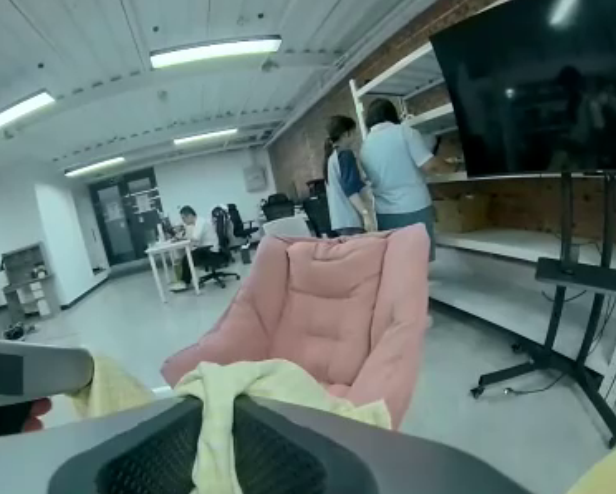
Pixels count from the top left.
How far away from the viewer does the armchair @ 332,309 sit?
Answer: 0.87 m
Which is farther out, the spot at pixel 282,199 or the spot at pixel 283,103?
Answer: the spot at pixel 283,103
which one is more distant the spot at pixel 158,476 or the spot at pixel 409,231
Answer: the spot at pixel 409,231
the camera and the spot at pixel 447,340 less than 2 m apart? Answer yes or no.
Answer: yes
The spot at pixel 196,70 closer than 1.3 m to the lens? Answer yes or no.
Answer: no
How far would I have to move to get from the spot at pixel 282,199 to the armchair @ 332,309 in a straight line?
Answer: 3.21 m
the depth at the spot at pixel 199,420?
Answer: 0.08 m
